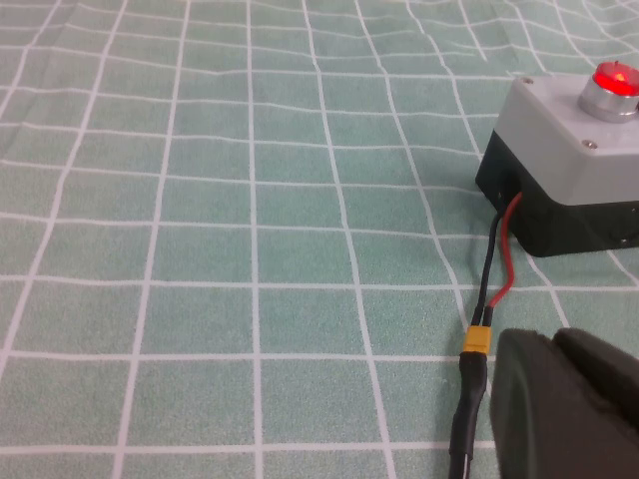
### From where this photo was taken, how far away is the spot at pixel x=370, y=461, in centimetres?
I'd say 22.1 centimetres.

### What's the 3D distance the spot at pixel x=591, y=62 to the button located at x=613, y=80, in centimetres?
Close to 24.3 centimetres.

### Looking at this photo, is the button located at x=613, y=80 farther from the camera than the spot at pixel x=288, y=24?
no

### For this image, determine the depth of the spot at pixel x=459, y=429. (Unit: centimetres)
23.0 centimetres from the camera.

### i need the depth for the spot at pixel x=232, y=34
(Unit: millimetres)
Approximately 460 millimetres.

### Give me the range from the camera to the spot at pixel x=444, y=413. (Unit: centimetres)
Close to 24.0 centimetres.

